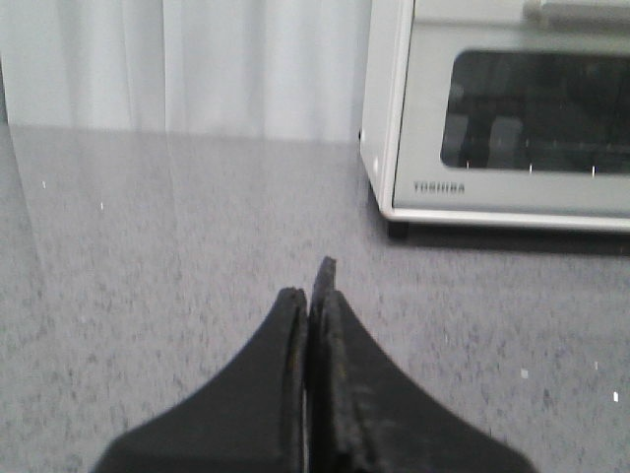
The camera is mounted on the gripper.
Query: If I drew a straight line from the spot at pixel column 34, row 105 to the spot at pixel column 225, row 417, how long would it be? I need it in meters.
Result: Roughly 0.839 meters.
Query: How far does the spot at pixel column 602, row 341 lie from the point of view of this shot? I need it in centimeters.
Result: Somewhere near 28.6 centimeters.
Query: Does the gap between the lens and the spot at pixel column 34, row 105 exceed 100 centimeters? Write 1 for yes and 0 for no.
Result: 0
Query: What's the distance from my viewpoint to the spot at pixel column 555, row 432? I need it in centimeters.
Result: About 21.8 centimeters.
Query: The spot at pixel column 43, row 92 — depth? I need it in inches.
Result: That's 29.6 inches.
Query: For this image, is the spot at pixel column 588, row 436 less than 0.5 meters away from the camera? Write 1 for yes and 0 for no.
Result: 1
